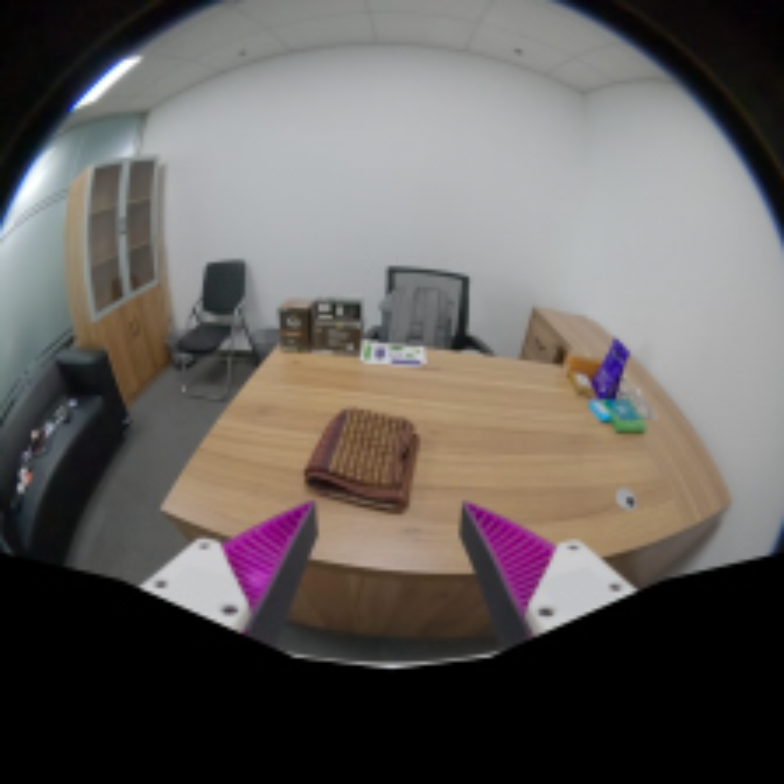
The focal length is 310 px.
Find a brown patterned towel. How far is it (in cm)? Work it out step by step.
Pixel: (365, 460)
Endpoints: (317, 449), (410, 467)
Size in pixels = √((410 - 317)² + (467 - 449)²) = 95 px
Real size ≈ 16.7 cm
Distance from the camera = focal length · real size / size in pixels = 310 · 16.7 / 95 = 54.5 cm
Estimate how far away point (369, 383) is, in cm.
79.0
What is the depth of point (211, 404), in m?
1.765
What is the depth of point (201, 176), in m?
1.421
